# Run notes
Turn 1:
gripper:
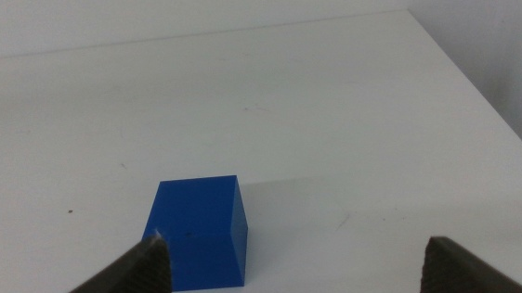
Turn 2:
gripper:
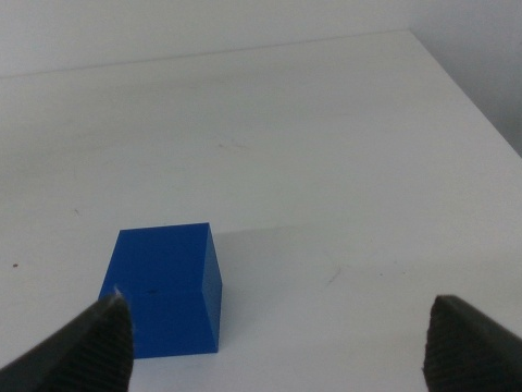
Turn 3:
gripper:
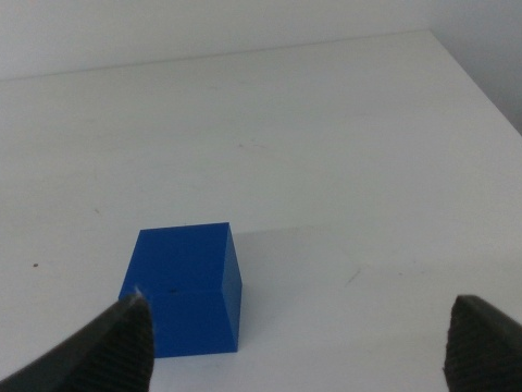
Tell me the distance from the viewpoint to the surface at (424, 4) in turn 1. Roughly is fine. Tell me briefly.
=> Around 60 cm.
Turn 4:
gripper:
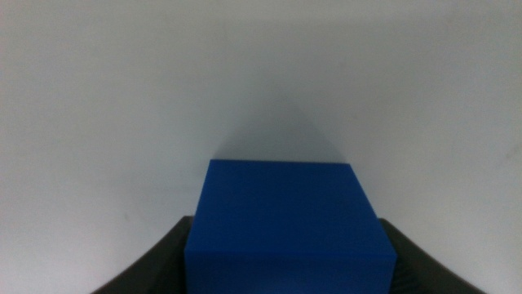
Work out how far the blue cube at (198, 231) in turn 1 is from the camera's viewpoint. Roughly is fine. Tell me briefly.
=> 24 cm from the camera.
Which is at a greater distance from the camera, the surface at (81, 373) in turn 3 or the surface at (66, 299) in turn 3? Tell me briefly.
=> The surface at (66, 299) in turn 3.
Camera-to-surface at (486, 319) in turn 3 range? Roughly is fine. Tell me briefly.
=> Roughly 10 cm.
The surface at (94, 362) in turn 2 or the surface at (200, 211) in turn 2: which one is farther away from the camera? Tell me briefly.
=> The surface at (200, 211) in turn 2 is further away.
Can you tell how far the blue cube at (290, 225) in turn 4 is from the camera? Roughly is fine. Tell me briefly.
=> 11 cm, roughly.
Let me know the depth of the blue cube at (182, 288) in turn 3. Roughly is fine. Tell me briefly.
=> About 24 cm.
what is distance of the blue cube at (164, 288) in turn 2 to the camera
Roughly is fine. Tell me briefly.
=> Approximately 24 cm.
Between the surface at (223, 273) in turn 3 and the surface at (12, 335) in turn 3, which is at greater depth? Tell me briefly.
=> It's the surface at (12, 335) in turn 3.
